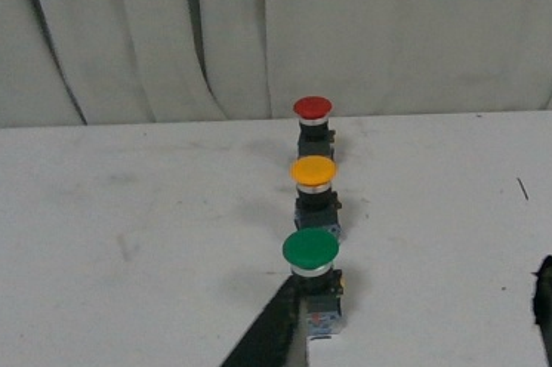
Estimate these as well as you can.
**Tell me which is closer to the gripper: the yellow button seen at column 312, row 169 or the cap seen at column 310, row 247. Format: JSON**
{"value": "cap"}

